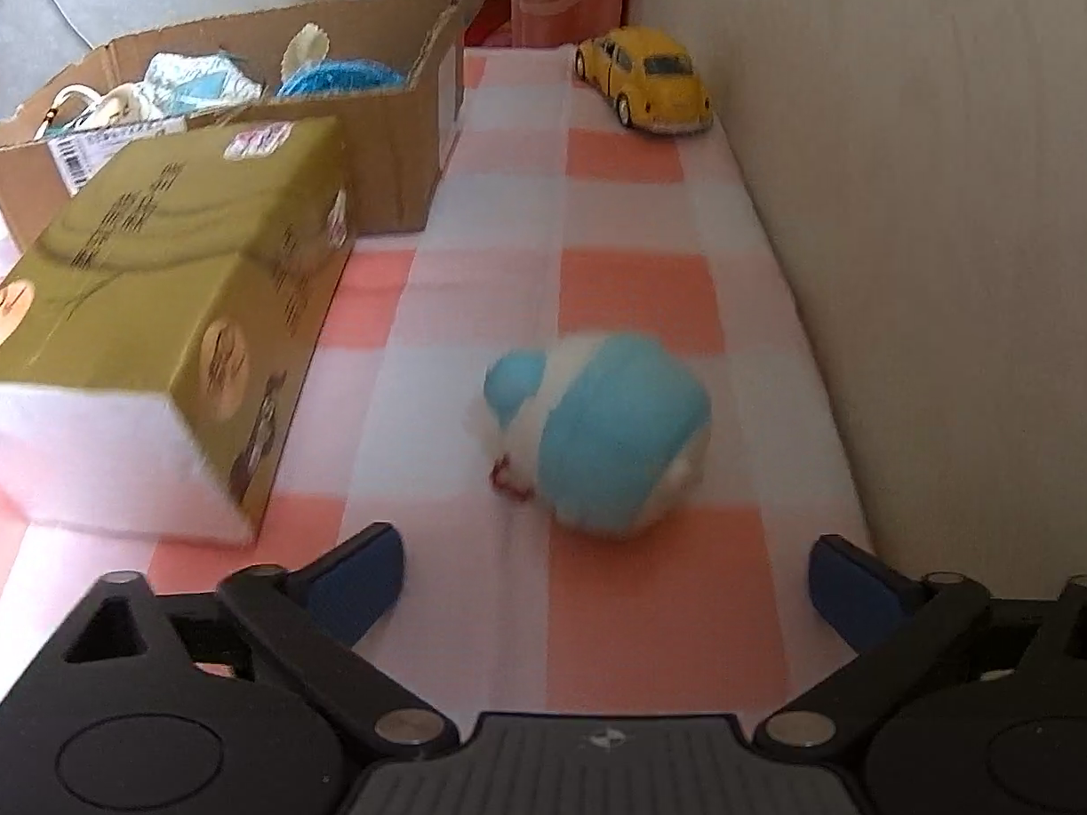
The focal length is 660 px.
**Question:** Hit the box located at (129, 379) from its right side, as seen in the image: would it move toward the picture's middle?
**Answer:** no

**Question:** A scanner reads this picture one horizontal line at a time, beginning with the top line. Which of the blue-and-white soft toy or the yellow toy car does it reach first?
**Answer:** the yellow toy car

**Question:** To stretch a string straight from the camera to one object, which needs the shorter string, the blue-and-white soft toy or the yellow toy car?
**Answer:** the blue-and-white soft toy

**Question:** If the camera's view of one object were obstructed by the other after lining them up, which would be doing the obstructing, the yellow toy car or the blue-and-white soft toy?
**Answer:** the blue-and-white soft toy

